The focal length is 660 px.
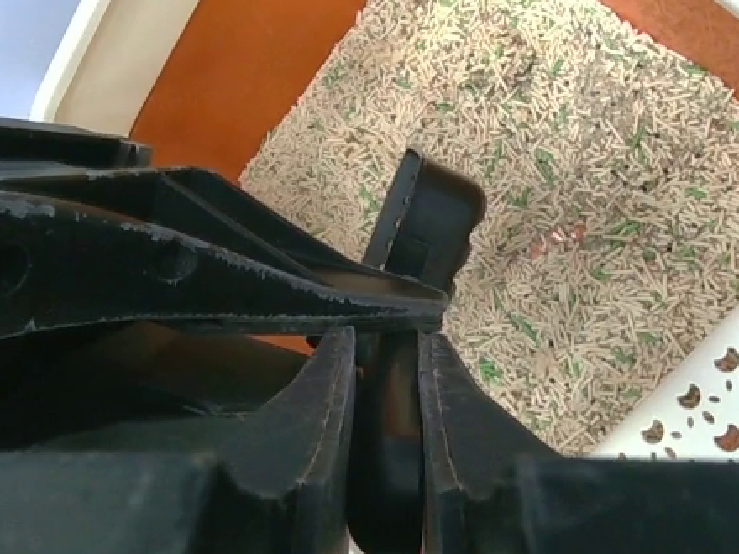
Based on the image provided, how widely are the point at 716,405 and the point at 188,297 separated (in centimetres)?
15.3

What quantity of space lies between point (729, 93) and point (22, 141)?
0.273 metres

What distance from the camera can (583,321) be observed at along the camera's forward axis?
0.309 metres

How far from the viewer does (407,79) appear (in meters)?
0.383

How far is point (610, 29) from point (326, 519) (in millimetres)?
307

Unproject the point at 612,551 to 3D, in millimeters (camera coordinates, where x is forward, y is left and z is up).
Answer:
(30, -11, -13)

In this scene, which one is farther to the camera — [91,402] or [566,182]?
[566,182]

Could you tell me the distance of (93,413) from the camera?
0.416 feet

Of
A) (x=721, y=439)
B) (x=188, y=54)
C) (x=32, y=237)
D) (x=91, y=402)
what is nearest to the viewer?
(x=32, y=237)

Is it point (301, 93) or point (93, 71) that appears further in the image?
point (301, 93)

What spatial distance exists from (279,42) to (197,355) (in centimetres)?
29.4

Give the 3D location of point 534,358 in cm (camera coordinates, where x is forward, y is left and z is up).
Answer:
(32.3, -8.2, -4.0)

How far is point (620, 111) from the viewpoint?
1.008ft

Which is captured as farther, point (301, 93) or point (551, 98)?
point (301, 93)

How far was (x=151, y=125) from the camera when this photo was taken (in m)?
0.403

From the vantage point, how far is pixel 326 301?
5.79 inches

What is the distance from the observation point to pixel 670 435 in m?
0.197

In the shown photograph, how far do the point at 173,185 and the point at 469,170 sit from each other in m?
0.226

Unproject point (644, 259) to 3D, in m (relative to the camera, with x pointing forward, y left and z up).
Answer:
(0.295, -0.126, 0.008)

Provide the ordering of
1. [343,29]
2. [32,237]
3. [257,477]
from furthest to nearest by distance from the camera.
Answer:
[343,29], [32,237], [257,477]

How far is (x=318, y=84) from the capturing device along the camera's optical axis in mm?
424

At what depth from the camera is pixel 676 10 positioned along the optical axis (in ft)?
0.882

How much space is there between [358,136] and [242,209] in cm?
23.3
